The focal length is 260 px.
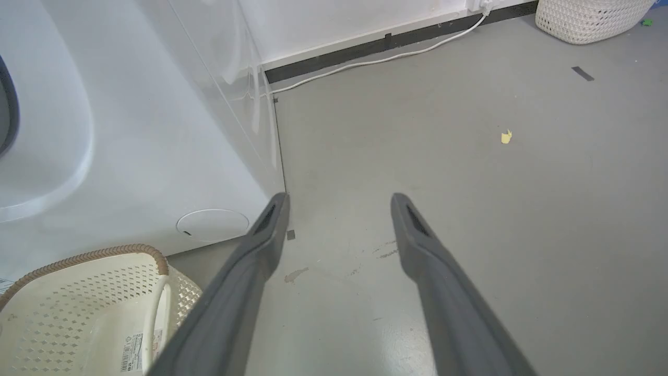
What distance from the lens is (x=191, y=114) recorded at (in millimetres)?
302

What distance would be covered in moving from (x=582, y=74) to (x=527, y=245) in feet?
1.953

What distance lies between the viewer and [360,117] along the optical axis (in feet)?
2.352

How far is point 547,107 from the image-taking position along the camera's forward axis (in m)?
0.645

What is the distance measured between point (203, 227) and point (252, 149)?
0.597 feet

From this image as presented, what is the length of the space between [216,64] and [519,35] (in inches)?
38.38

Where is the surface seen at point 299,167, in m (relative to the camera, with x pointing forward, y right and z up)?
(0.659, -0.091, 0.099)

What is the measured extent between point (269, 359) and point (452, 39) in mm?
1049

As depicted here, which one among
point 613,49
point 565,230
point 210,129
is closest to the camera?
point 210,129

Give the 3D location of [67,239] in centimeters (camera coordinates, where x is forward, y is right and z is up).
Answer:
(42.1, -45.9, -6.0)

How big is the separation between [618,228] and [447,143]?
0.366m

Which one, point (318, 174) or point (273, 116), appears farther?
point (273, 116)

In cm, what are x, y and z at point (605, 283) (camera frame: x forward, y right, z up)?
(41.5, 46.3, -13.3)

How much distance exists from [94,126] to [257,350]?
0.409 meters

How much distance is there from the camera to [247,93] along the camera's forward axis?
0.495 meters

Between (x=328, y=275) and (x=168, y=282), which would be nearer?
(x=168, y=282)

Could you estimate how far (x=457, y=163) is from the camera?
0.597 metres

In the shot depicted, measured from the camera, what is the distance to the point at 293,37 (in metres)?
0.778

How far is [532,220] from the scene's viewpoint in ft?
1.637

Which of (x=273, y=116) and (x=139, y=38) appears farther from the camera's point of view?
(x=273, y=116)

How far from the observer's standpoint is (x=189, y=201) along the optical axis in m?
0.416

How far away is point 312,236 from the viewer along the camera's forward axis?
55.6 centimetres

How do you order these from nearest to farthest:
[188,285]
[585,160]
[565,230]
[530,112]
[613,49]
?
[188,285]
[565,230]
[585,160]
[530,112]
[613,49]
